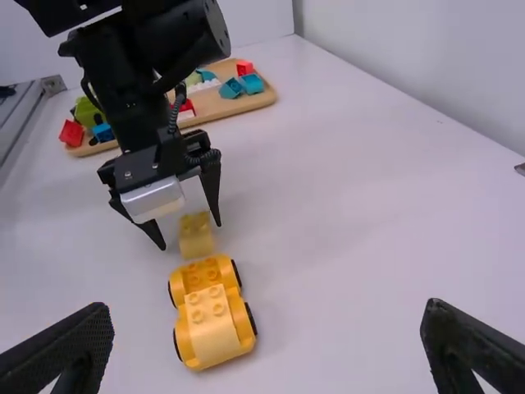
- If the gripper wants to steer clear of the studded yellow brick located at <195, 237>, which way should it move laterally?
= right
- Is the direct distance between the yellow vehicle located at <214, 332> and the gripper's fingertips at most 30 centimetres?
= Yes
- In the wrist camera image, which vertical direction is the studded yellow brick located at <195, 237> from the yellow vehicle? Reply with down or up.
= up
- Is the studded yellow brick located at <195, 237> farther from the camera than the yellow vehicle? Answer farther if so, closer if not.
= farther
